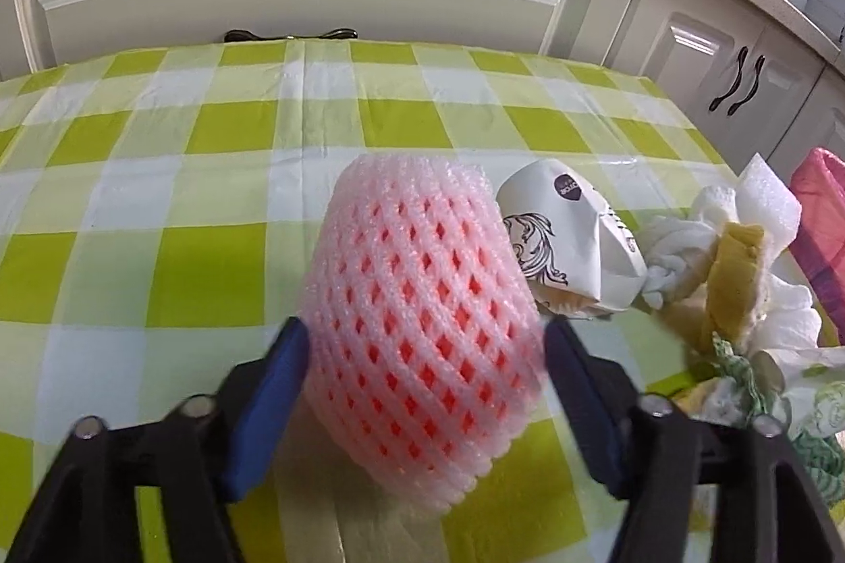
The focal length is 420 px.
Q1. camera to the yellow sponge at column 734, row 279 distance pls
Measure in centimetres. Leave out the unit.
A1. 15.5

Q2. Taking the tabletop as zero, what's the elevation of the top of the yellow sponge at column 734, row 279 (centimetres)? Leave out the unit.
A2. 6.6

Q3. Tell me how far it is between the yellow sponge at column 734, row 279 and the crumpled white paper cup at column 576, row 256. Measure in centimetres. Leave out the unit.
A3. 8.3

